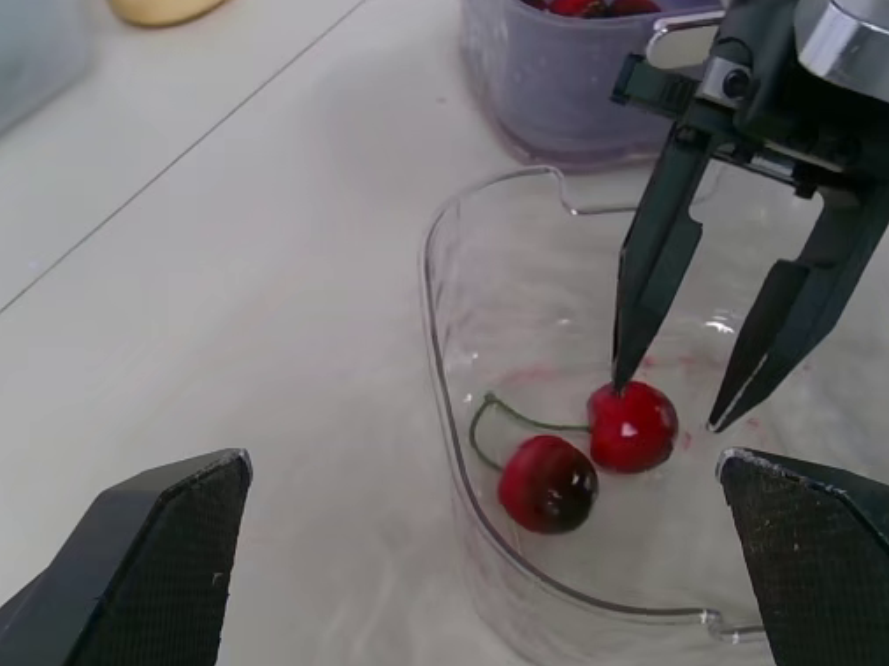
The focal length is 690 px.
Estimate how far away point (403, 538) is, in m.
0.225
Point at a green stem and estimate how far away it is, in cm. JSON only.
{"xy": [489, 401], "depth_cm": 25.4}
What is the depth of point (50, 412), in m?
0.260
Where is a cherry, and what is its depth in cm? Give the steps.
Pixel: (635, 424)
Endpoints: (591, 430), (676, 424)
Span in pixels = sqrt((676 - 591)^2 + (430 - 424)^2) = 85 px
Real span ≈ 2.8 cm
Distance = focal length * real span / span in pixels = 690 * 2.8 / 85 = 22.7 cm
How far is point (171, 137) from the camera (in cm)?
36.3
